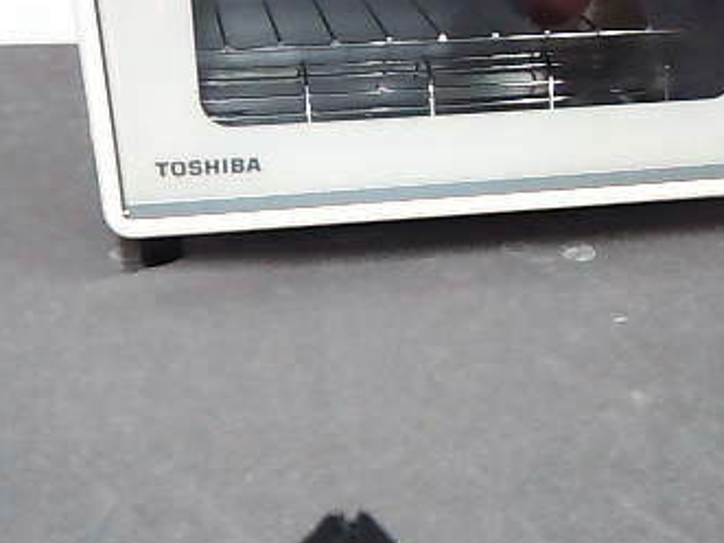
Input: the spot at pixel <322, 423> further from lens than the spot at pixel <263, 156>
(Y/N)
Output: N.
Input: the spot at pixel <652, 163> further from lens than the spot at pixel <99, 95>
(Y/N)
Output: Y.
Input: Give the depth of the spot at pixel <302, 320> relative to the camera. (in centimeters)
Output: Roughly 40 cm.
